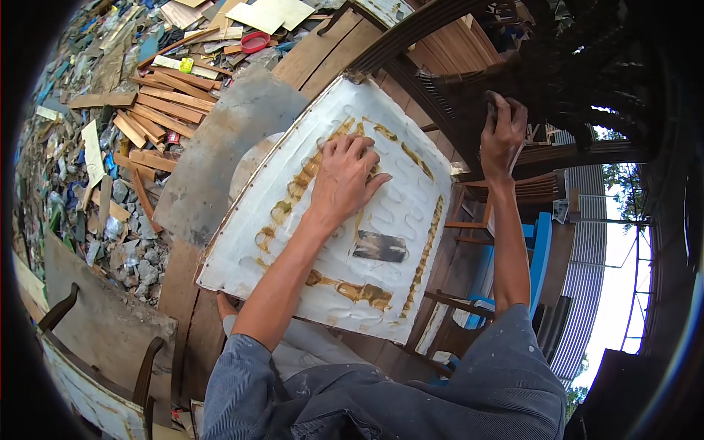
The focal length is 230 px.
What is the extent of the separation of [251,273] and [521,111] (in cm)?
46.7

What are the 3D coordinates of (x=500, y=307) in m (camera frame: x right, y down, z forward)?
(0.248, 0.159, 0.311)

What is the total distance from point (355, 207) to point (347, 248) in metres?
0.08

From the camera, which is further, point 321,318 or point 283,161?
point 321,318

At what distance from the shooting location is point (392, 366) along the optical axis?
5.472ft

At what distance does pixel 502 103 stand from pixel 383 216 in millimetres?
285

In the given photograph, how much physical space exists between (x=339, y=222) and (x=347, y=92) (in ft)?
0.80

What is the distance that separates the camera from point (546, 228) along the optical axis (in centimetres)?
194.5

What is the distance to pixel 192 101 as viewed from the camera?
2.843ft

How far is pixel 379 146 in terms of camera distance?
1.338ft

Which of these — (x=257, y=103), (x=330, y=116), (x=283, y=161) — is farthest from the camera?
(x=257, y=103)

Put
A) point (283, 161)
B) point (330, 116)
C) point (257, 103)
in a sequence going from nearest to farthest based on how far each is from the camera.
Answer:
point (283, 161) < point (330, 116) < point (257, 103)

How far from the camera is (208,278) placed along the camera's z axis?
0.872 ft

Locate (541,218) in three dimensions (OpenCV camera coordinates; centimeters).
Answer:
(219.3, 4.0, 204.1)

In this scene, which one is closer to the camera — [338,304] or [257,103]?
[338,304]

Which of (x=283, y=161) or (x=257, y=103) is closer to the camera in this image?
(x=283, y=161)

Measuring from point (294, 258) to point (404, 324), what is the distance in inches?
13.20

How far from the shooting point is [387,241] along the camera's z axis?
1.358 feet

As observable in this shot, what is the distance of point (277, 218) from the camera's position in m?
0.31

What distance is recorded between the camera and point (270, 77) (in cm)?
65.9

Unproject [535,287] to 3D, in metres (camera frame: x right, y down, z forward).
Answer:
(1.915, 0.773, 1.783)

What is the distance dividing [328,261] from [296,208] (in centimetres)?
10.2

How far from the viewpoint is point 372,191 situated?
359mm
